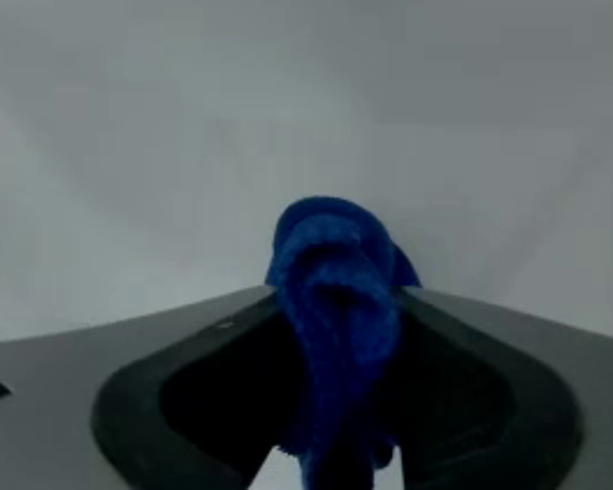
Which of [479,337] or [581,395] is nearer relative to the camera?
[581,395]

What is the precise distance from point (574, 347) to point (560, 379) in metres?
0.01

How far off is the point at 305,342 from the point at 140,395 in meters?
0.05

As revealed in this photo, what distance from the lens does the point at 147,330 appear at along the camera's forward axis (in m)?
0.08

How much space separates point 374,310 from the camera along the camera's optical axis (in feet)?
0.33

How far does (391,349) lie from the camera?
0.10 metres

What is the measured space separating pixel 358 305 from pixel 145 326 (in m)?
0.06

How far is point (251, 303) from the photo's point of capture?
10.2 cm

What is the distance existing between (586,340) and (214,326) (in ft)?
0.27

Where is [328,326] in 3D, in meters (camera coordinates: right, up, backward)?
(0.006, -0.023, -0.104)

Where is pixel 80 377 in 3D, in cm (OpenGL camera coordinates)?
(-4.1, -2.7, -6.3)

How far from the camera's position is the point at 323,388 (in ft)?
0.34

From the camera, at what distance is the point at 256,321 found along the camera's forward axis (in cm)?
9.1

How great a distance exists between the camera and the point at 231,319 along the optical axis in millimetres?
92

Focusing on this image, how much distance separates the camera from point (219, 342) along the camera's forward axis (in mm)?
81
